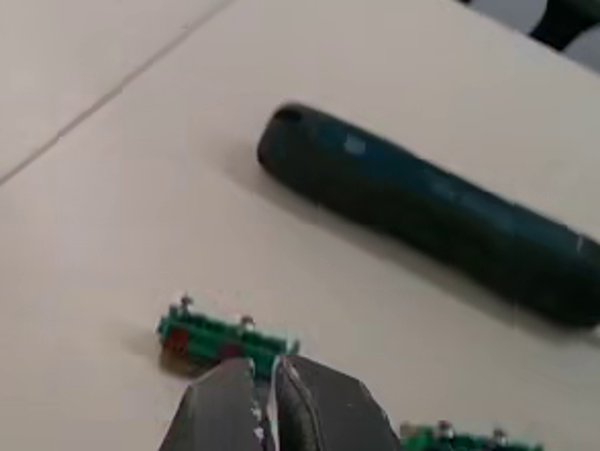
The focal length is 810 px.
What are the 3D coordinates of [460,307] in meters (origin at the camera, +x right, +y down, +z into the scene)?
(0.069, 0.036, 0.362)

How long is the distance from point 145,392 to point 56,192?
3.97 inches

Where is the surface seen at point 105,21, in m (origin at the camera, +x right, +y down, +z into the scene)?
(-0.105, -0.108, 0.434)

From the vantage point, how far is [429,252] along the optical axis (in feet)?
1.233

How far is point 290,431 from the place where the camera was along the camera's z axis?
3.10 inches

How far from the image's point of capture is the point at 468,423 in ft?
1.018

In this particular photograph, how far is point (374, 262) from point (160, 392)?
132 mm

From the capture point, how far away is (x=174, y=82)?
0.412 meters

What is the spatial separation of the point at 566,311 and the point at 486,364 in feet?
0.170

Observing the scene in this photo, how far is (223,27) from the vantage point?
478 mm

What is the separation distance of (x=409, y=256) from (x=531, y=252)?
52 millimetres

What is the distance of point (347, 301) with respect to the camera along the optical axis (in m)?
0.336

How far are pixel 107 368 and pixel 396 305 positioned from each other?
0.442ft

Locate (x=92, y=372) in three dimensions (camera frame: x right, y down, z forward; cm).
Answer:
(-6.9, 4.9, 26.0)

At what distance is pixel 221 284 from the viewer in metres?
0.314

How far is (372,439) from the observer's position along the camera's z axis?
0.238ft

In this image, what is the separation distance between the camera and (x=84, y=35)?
41.5 cm
